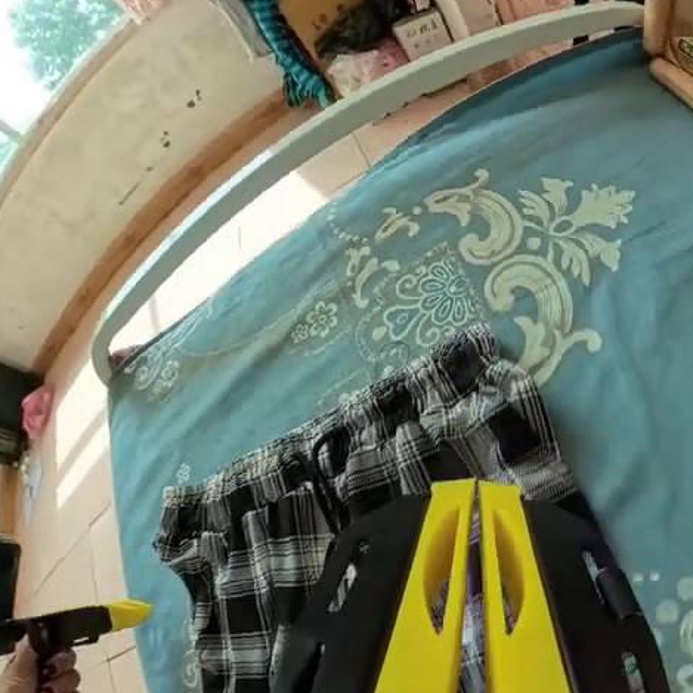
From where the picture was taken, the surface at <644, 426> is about 194 millimetres away.
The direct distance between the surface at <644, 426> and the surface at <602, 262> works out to 124 millimetres.
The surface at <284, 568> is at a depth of 272 millimetres.
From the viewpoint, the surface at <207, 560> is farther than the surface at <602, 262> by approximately 58 millimetres.
